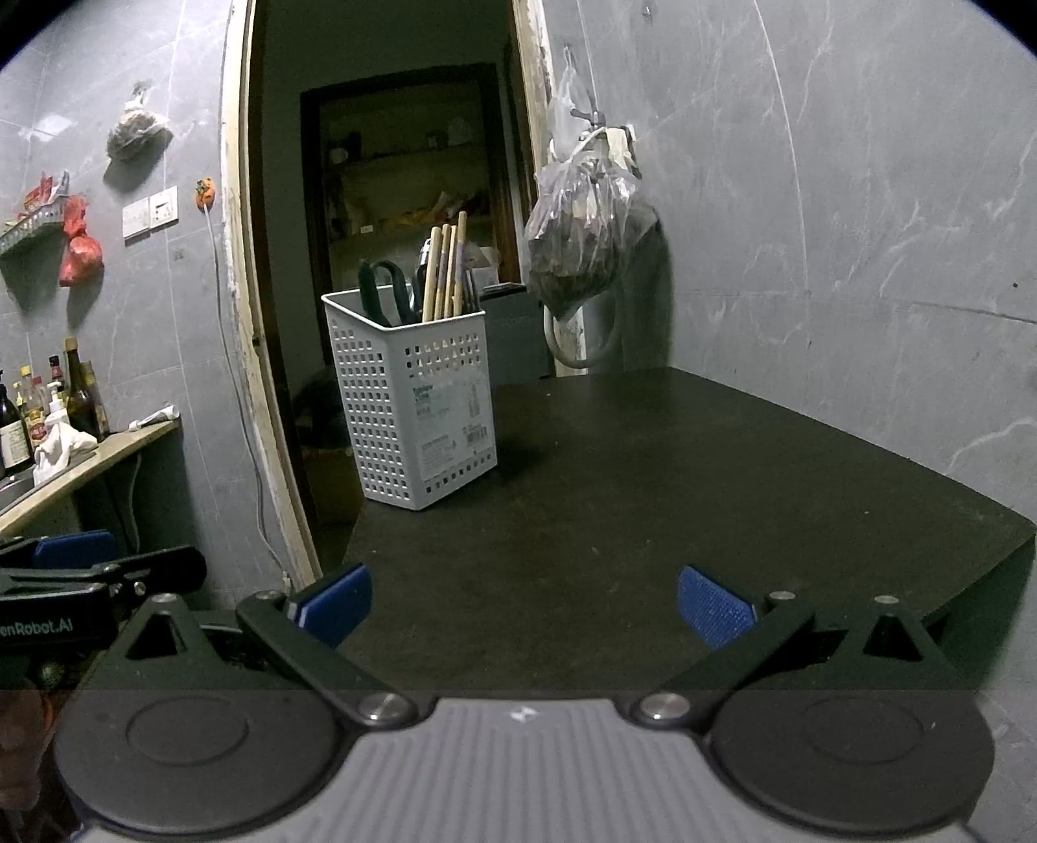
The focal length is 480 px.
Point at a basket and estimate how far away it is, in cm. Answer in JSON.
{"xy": [415, 415], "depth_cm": 34.5}
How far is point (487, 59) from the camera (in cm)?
168.7
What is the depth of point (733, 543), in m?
0.27
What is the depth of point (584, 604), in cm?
23.7
